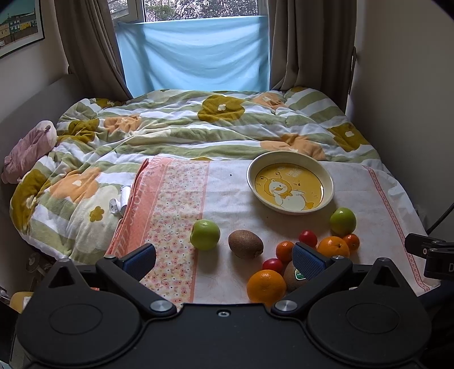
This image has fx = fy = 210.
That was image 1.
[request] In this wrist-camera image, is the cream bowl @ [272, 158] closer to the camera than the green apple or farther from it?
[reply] Farther.
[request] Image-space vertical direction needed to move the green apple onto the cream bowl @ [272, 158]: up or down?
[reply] Up.
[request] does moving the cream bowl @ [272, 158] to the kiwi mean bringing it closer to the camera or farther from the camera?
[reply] Closer.
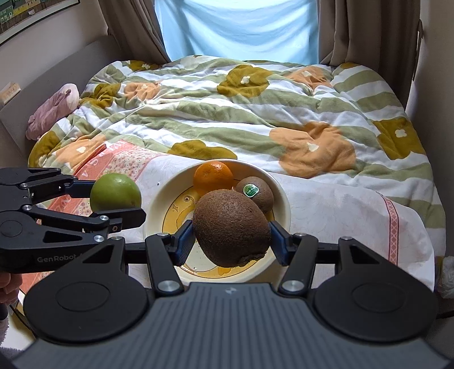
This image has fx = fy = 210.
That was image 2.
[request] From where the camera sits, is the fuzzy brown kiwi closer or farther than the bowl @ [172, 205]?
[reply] Closer.
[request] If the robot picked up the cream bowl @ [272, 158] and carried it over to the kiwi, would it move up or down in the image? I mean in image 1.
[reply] Down.
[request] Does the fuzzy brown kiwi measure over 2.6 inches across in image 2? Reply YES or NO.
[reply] NO.
